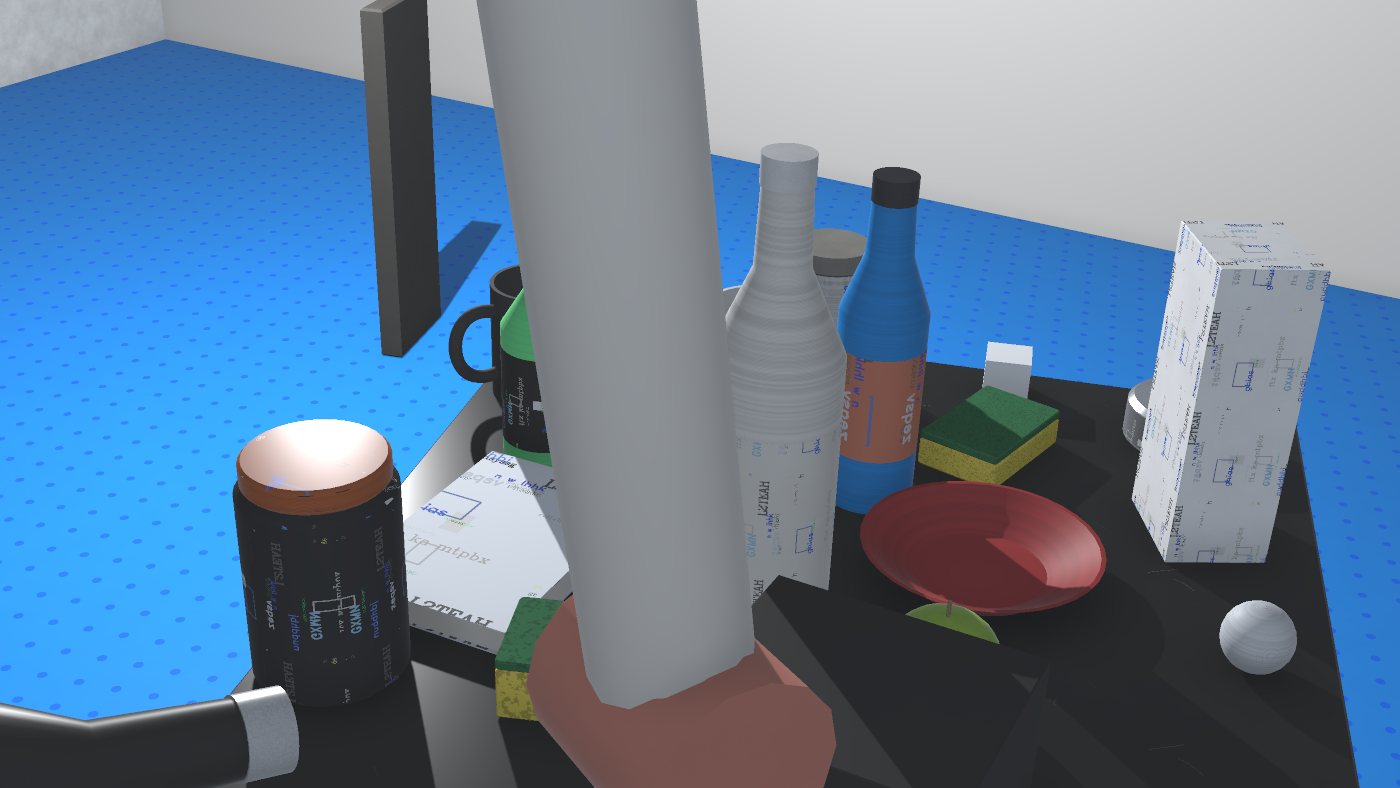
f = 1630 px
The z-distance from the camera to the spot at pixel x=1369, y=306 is 326.3 centimetres.
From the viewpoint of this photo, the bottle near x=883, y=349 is 104.7 centimetres away.
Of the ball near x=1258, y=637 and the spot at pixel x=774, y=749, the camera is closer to the spot at pixel x=774, y=749.
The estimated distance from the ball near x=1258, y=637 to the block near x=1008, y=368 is 35.8 centimetres.
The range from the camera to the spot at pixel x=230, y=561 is 232.2 centimetres.
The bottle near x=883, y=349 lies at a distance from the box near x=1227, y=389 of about 21.3 centimetres.
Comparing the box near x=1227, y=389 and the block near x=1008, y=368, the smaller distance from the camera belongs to the box.
